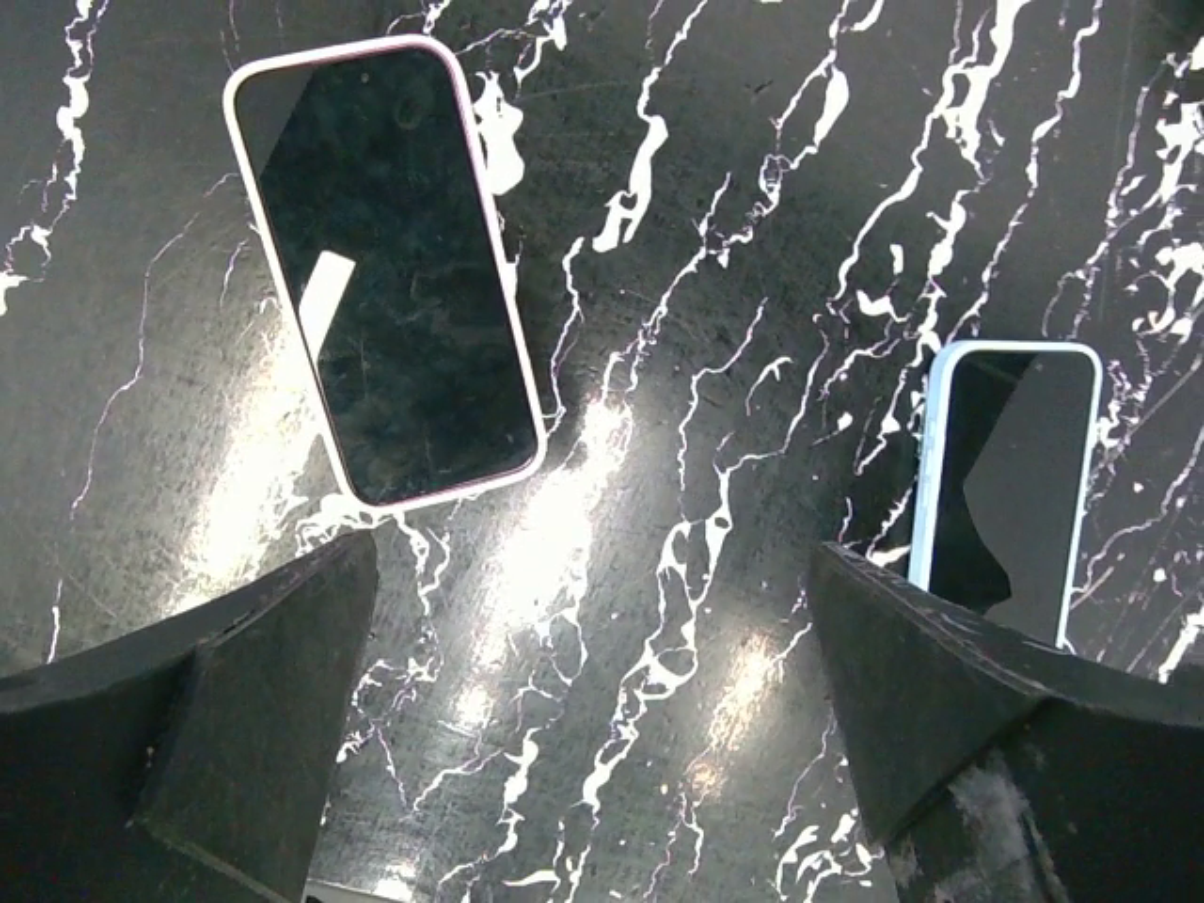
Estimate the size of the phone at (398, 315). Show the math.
Physical span ≈ 15.1 cm
Edges: (332, 48), (445, 499)
Apparent span = √((445 − 332)² + (499 − 48)²) = 465 px
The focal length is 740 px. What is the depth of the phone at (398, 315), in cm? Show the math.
Distance from the camera = focal length × physical span ÷ apparent span = 740 × 15.1 ÷ 465 = 24.0 cm
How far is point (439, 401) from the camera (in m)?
0.256
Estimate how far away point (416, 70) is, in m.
0.236
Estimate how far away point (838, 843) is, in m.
0.341
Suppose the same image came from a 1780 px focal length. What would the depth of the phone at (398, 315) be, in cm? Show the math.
Distance from the camera = focal length × physical span ÷ apparent span = 1780 × 15.1 ÷ 465 = 57.8 cm
